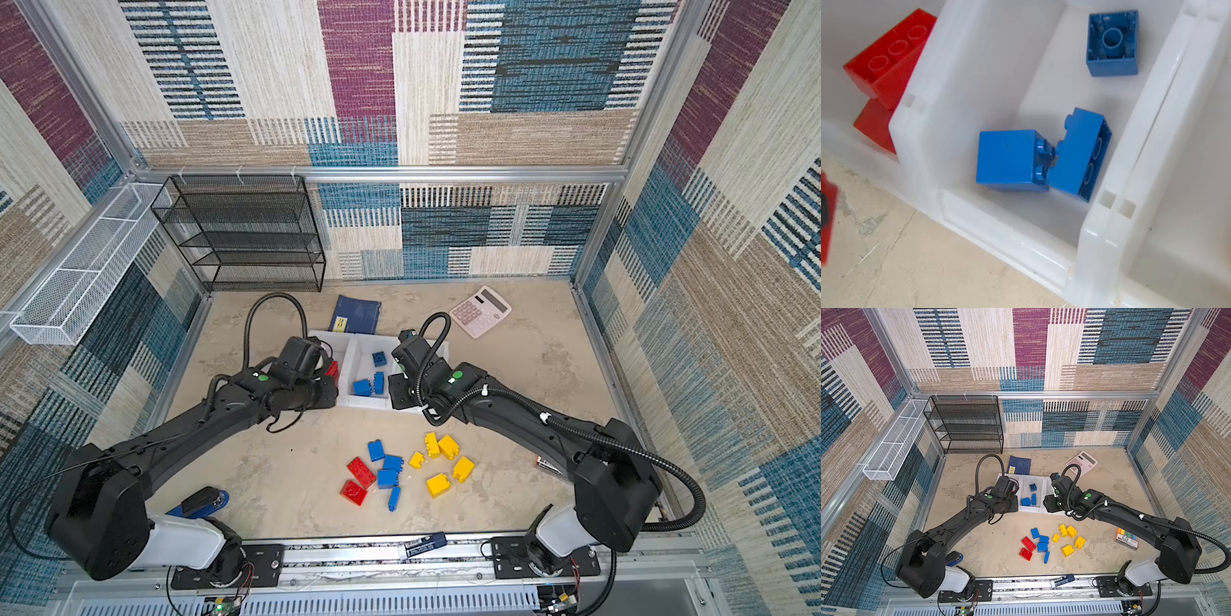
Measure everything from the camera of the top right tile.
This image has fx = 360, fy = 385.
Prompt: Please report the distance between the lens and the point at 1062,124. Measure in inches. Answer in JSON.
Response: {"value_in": 10.1}

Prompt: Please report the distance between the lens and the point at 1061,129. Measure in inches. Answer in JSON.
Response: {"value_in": 10.1}

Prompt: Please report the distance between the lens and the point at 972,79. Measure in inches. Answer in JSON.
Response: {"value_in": 8.7}

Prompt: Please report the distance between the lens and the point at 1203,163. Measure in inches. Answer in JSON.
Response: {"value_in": 8.3}

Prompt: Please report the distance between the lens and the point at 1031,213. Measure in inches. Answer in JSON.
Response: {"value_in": 9.8}

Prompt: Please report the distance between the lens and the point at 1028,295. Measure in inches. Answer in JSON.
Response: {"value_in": 9.4}

